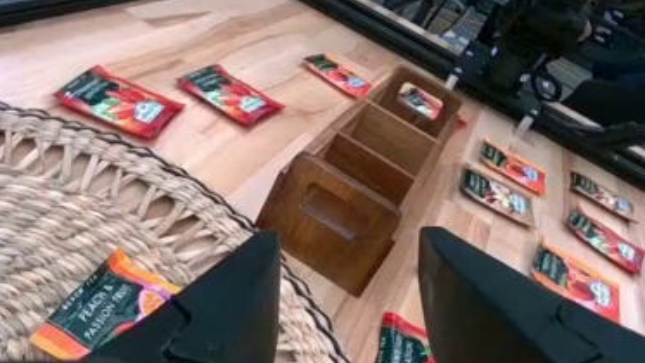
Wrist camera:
Between the spot at (415,253) and the spot at (4,152), the one closer to the camera is the spot at (4,152).
Between the spot at (453,204) and the spot at (367,49), the one closer to the camera is the spot at (453,204).
Between the spot at (638,130) and the spot at (613,261), the one closer to the camera is the spot at (613,261).
From the look of it, the spot at (173,135) is 39cm from the camera.
